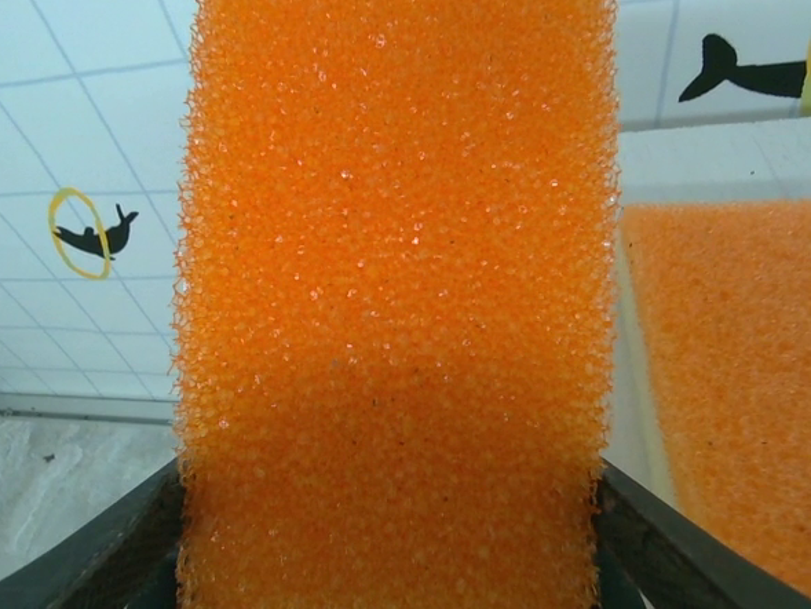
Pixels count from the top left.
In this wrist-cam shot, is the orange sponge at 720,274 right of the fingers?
yes
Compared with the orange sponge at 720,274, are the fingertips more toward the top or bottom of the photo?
bottom
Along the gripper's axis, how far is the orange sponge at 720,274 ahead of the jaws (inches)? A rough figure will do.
approximately 2 in
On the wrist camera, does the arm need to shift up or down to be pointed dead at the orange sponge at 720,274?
up
